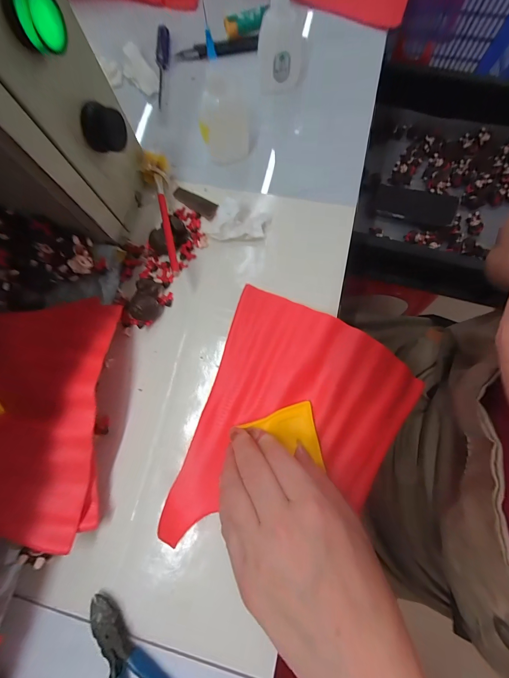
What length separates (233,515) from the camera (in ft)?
0.57

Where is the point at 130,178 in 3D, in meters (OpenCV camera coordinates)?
(-0.120, -0.157, 0.272)

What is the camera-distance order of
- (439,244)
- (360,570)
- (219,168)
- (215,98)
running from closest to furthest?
(360,570), (215,98), (219,168), (439,244)

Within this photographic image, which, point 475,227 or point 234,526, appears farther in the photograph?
point 475,227

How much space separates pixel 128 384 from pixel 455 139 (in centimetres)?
80.7

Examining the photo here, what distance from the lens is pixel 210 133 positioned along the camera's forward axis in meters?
0.27

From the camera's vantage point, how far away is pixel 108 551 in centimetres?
22.5

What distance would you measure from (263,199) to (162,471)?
272mm

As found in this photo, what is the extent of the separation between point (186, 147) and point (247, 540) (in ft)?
1.25

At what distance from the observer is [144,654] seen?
20.6 centimetres

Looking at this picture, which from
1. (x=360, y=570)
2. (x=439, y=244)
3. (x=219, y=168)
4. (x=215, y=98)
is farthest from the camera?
(x=439, y=244)

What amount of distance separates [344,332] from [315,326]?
0.082 feet

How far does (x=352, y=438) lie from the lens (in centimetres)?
23.3

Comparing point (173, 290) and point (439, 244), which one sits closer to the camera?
point (173, 290)

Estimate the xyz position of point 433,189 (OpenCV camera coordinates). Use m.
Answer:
(0.371, -0.310, 0.579)

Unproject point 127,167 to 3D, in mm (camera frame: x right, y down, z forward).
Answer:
(-120, -162, 263)

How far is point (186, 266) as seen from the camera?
0.904ft

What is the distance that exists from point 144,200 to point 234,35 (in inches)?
9.06

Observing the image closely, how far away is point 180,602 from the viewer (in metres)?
0.21

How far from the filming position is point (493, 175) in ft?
1.90

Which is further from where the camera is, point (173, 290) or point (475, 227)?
point (475, 227)

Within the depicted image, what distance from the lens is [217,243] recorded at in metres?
0.28

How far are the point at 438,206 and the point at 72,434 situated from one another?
2.327 feet
